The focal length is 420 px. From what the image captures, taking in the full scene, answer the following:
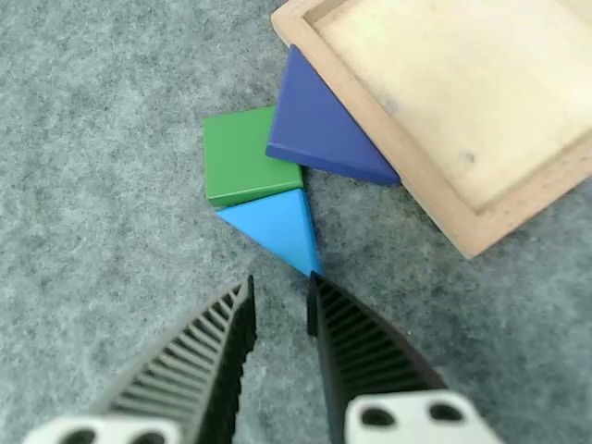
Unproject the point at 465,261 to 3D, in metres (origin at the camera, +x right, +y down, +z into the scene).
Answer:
(0.056, 0.013, 0.131)

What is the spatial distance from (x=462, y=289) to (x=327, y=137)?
6.4cm

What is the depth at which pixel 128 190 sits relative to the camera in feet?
0.551

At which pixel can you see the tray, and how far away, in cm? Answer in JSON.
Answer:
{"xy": [401, 153], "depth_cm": 13.5}

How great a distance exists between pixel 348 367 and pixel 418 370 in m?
0.014

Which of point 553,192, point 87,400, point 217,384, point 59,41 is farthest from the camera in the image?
point 59,41

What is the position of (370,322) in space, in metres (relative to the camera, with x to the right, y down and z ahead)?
(0.020, 0.025, 0.101)

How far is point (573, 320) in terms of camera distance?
0.124 metres

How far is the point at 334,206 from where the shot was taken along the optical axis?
14.3cm

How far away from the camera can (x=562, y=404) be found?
0.119 meters

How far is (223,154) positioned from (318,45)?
0.170ft

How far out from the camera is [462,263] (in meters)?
0.131

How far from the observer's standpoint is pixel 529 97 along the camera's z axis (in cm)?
13.6

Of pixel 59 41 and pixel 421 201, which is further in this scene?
pixel 59 41

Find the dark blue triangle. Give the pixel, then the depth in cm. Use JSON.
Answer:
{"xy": [325, 129], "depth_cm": 13.9}

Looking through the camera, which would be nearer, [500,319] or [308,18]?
[500,319]

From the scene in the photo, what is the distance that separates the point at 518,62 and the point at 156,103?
13.7 centimetres

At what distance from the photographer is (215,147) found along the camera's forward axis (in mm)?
148

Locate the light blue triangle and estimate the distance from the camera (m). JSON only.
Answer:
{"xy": [277, 227], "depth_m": 0.139}

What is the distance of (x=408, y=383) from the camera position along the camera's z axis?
8.3 centimetres

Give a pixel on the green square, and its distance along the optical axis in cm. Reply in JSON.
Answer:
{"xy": [241, 166], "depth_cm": 14.4}
